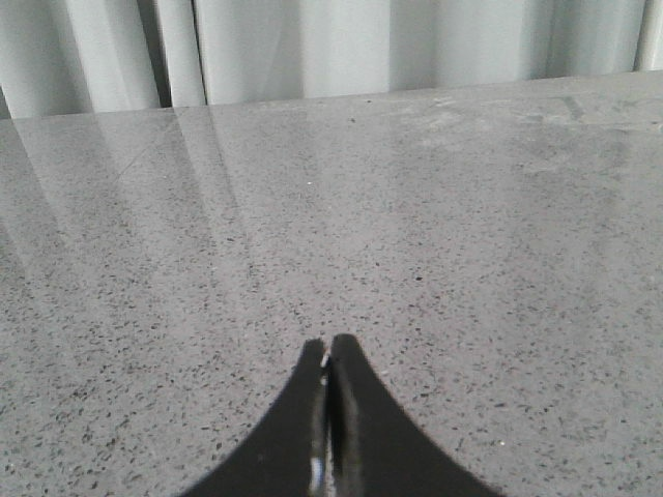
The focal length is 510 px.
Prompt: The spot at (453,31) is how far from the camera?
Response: 62.3 centimetres

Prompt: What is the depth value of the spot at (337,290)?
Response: 27.1 centimetres

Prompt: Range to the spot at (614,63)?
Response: 63.5 centimetres

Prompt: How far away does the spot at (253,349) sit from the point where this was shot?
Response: 23.5 centimetres

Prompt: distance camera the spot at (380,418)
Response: 7.9 centimetres

